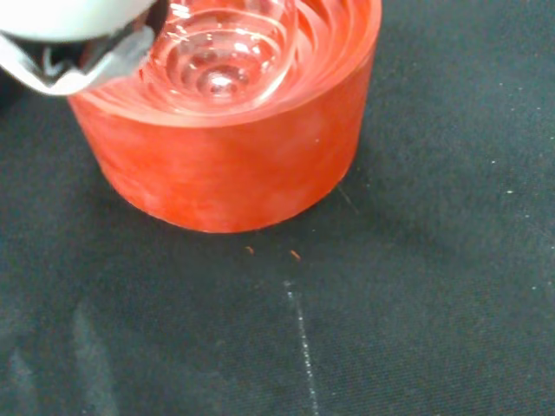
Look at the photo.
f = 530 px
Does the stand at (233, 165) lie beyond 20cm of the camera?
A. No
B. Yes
A
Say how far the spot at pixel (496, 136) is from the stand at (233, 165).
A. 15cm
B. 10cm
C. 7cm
B
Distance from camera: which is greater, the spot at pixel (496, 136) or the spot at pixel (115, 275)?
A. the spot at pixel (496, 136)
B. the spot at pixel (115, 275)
A
